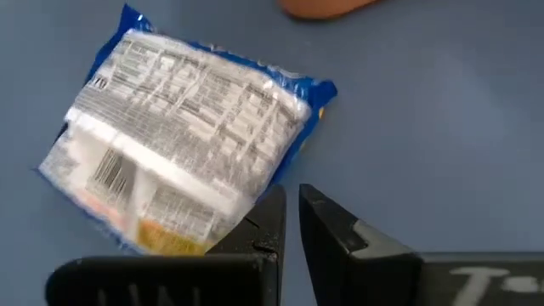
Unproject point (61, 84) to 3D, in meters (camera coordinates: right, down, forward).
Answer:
(-0.152, -0.049, 0.199)

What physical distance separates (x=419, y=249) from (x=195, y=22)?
18.2 cm

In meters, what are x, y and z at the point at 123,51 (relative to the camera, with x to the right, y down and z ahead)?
(-0.074, -0.050, 0.138)

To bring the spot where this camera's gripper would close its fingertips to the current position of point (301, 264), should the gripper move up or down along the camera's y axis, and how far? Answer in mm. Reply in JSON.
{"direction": "down", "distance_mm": 32}

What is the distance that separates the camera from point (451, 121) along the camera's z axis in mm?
125

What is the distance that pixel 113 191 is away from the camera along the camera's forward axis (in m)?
0.118

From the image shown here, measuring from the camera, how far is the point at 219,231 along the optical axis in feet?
0.354

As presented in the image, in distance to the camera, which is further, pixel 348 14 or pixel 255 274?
pixel 348 14

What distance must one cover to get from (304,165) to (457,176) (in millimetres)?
67

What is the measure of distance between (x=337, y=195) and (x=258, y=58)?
0.296ft

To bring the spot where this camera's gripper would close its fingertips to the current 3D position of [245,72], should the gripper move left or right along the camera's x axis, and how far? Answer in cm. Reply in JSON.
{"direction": "left", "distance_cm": 2.1}

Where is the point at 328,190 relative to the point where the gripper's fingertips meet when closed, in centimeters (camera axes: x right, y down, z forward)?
(1.7, 0.0, 2.1)

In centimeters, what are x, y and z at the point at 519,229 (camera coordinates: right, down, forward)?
(9.8, 3.1, 10.7)

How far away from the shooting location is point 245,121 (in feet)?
0.378

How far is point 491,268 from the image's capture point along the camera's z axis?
3.5 cm

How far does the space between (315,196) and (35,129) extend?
0.209 m

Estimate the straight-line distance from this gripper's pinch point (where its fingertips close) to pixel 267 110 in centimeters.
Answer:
3.8

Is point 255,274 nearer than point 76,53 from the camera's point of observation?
Yes

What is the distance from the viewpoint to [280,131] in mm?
116

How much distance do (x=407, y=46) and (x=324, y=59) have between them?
1.67 inches

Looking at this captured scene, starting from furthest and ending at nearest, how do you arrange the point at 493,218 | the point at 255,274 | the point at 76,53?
the point at 76,53 → the point at 493,218 → the point at 255,274

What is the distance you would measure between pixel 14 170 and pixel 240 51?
6.84 inches

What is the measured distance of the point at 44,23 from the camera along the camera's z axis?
0.737ft

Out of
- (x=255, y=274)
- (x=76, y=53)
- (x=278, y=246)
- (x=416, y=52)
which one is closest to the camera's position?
(x=255, y=274)

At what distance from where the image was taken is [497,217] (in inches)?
4.34

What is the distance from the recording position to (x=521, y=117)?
11.8cm

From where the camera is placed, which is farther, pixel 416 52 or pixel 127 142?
pixel 416 52
